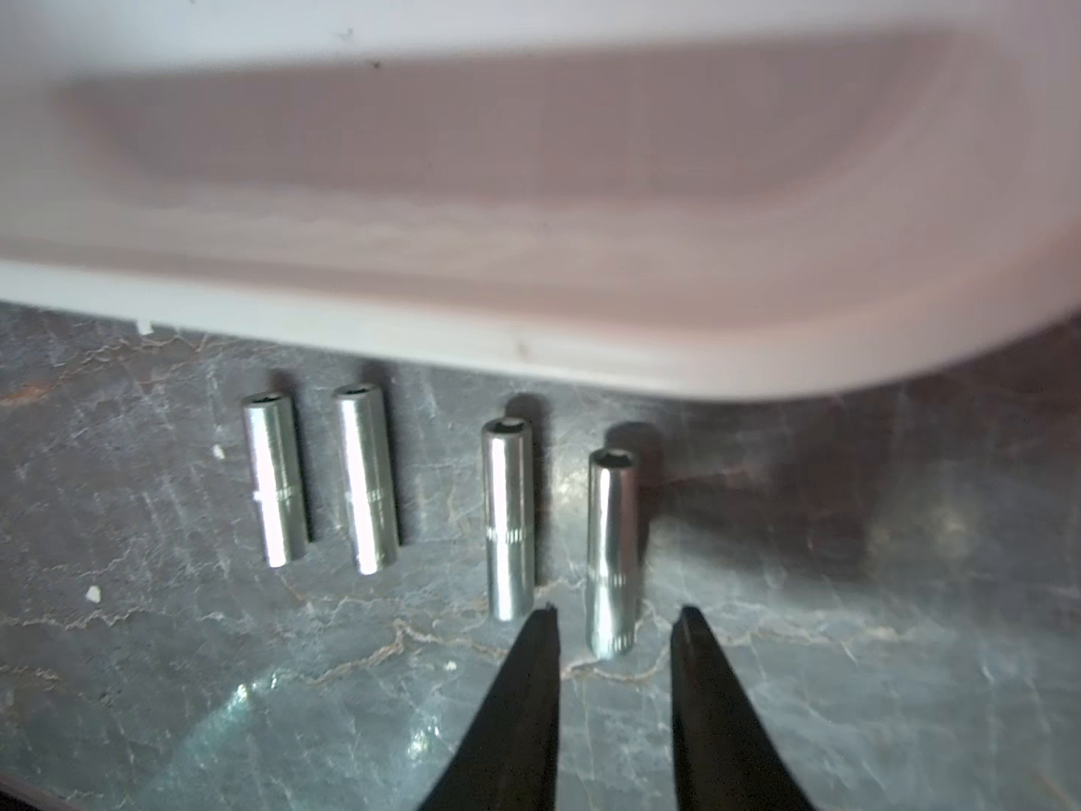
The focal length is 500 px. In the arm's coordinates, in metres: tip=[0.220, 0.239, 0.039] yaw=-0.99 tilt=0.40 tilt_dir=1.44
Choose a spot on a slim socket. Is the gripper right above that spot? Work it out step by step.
Slim socket: pixel (613, 535)
Spot straight below the gripper: (647, 553)
Error right in the image ~ -0.007 m
Error up in the image ~ 0.007 m
Image right, in the arm's axes = (cos(yaw), sin(yaw)) = (cos(-0.99), sin(-0.99)) = (0.549, -0.836)
Image up, in the arm's axes = (-sin(yaw), cos(yaw)) = (0.836, 0.549)
Move = error right * image right + error up * image up = -0.007 * (0.549, -0.836) + 0.007 * (0.836, 0.549) = (0.002, 0.010) m
Target = tip + move = (0.220, 0.239) + (0.002, 0.010) = (0.222, 0.249) m
Length of the move = sqrt(0.002**2 + 0.010**2) = 0.010 m
Lined up (within 0.02 m)? 0.010 < 0.02, so yes
